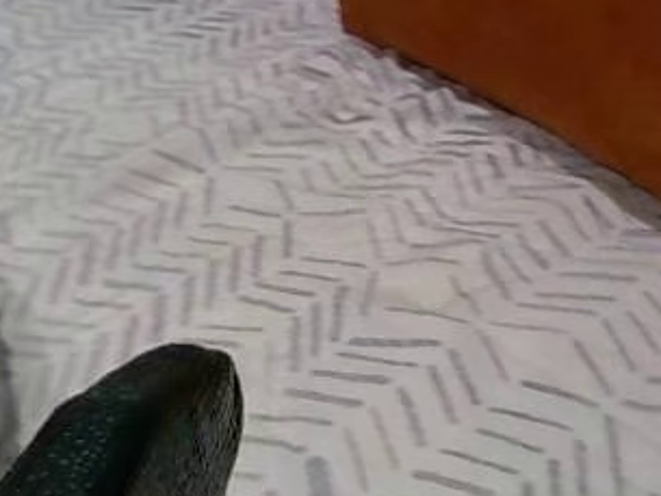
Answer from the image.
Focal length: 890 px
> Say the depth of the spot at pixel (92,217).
48.0 cm
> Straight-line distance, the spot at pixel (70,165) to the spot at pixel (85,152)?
1.3 cm
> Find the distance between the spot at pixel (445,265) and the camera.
39.7 cm
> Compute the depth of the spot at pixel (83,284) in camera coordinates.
43.7 cm
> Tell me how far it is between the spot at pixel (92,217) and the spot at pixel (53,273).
4.3 cm
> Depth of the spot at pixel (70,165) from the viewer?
52.5 cm
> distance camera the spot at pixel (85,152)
53.3 cm
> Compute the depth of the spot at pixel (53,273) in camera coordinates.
45.0 cm
